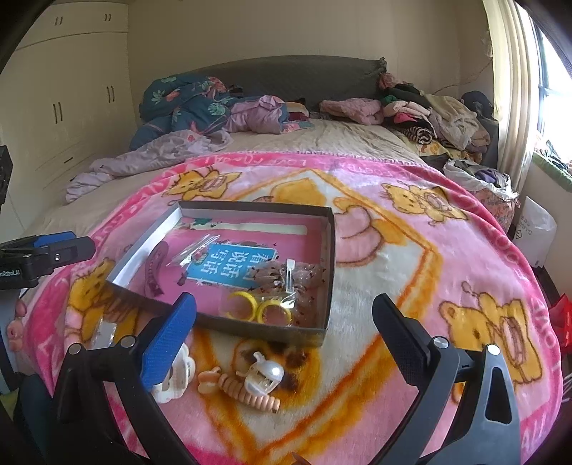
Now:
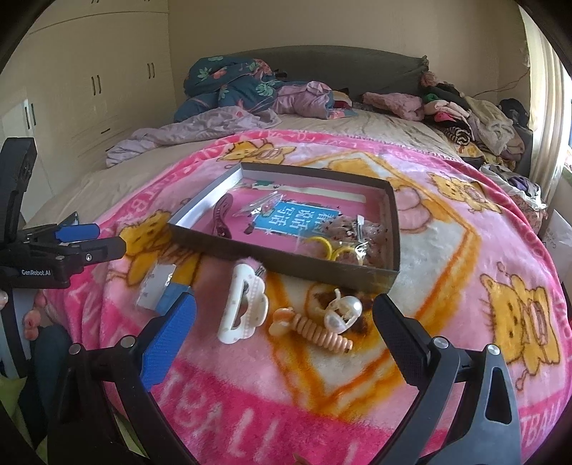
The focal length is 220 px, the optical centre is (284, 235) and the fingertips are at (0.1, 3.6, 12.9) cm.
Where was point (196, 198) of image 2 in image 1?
[134, 247]
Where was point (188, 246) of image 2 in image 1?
[128, 301]
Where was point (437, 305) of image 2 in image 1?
[381, 352]
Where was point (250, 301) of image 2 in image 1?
[174, 366]
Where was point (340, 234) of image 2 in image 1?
[266, 285]
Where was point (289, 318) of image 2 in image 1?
[214, 379]
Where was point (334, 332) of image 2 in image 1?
[257, 394]
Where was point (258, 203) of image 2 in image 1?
[191, 249]
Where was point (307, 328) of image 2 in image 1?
[233, 389]
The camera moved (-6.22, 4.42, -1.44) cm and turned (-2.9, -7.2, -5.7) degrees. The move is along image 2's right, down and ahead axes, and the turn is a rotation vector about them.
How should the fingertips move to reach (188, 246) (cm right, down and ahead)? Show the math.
In image 1: (128, 301)
Lens distortion: too large to triangulate
Estimated depth ~ 29.0 cm
Right of the camera ~ -13.5 cm
Down from the camera ~ 1.7 cm
Offset = (right, down, depth) - fingertips = (-13.5, 1.7, 29.0) - (0.1, 3.6, 12.9) = (-13.6, -1.9, 16.1) cm
Is that point where the fingertips would close? no
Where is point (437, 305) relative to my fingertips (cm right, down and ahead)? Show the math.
In image 1: (381, 352)
Lens distortion: too large to triangulate
Estimated depth ~ 19.8 cm
Right of the camera ~ 17.7 cm
Down from the camera ~ 8.1 cm
Offset = (right, down, depth) - fingertips = (17.7, 8.1, 19.8) - (0.1, 3.6, 12.9) = (17.6, 4.5, 6.9) cm
Is that point where the fingertips would close? no
